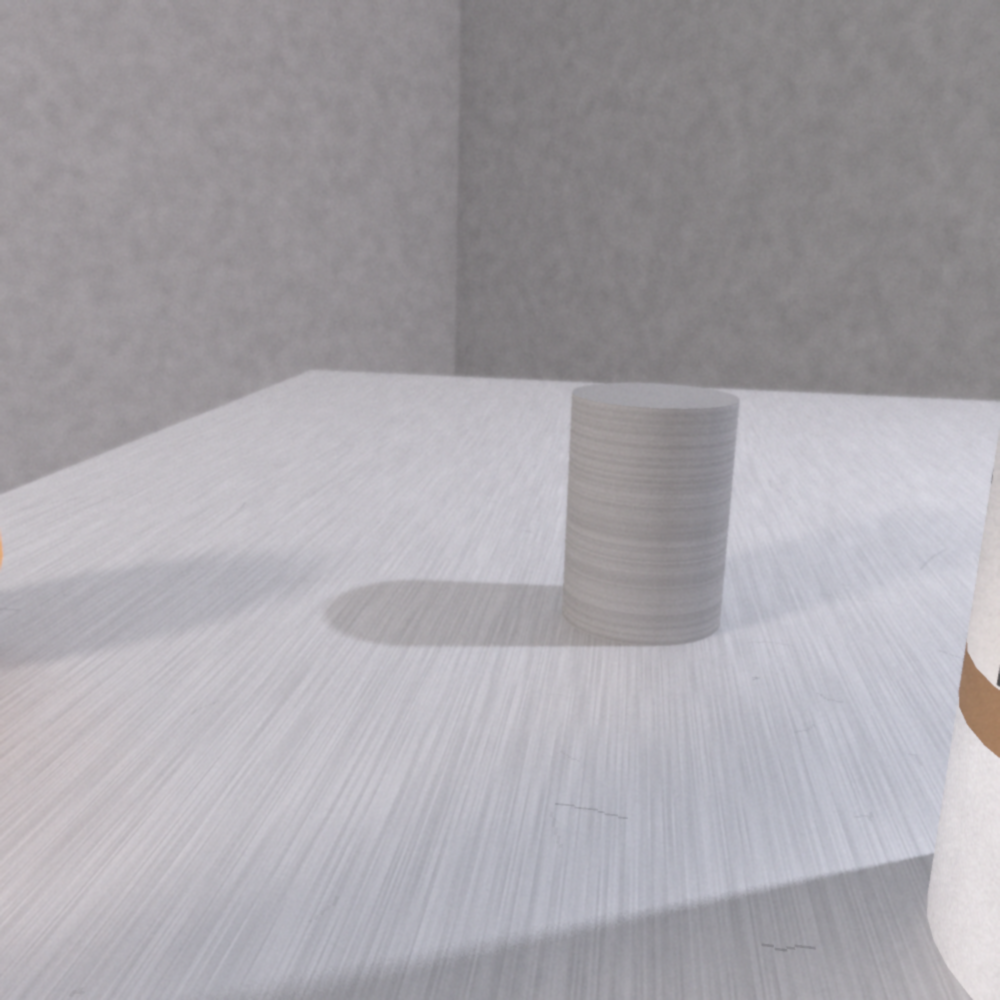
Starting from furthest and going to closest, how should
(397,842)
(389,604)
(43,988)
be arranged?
(389,604) > (397,842) > (43,988)

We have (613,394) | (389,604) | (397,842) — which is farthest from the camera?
(389,604)

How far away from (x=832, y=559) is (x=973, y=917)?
227mm

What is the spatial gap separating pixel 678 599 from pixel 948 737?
0.078 m

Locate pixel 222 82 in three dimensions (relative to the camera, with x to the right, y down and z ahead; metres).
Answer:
(-0.956, -1.439, 3.485)

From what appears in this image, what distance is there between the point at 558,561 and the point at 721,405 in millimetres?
104

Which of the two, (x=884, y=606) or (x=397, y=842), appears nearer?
(x=397, y=842)

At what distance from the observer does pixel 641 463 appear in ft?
0.912

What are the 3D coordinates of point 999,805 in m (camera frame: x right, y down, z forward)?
(0.074, 0.046, 0.151)

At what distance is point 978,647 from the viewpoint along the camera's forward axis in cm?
15.8

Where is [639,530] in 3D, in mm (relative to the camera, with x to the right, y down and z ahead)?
(39, 9, 283)

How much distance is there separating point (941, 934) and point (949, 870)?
1.2 cm

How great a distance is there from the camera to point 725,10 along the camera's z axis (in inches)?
123.56

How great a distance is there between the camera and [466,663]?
0.276 metres

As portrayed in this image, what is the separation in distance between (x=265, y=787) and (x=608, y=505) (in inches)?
4.84

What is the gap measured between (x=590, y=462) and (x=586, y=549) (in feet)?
0.085

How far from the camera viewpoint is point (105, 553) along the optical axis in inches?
14.12

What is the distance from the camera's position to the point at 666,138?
11.089 ft

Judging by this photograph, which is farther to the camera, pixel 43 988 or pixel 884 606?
pixel 884 606

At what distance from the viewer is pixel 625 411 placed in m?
0.276

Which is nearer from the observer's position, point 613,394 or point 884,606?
point 613,394

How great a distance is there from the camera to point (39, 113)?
313.1cm

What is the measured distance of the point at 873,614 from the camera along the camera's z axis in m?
0.321
